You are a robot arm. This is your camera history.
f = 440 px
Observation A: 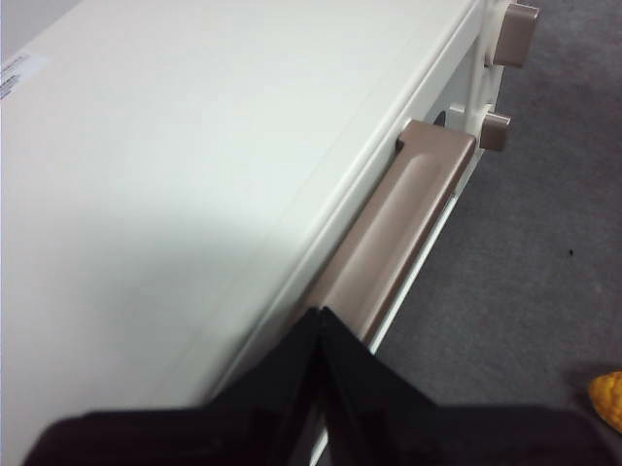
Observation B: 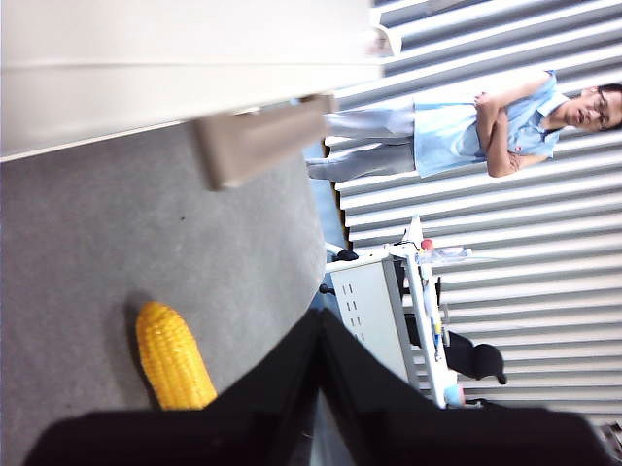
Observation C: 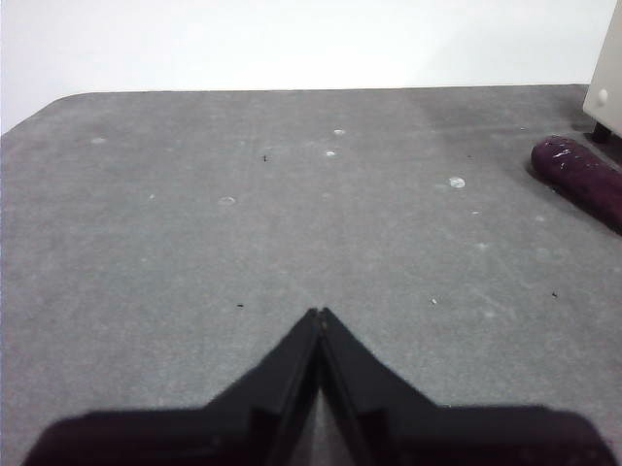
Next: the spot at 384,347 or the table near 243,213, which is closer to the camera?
The spot at 384,347
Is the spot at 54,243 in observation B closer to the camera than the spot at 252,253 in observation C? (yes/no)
Yes
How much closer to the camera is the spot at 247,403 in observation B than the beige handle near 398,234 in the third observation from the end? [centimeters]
5.9 centimetres
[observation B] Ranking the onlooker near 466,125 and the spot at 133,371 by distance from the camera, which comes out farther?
The onlooker near 466,125
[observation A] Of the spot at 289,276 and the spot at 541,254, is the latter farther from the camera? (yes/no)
Yes
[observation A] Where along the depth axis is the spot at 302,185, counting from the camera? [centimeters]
Roughly 14.5 centimetres
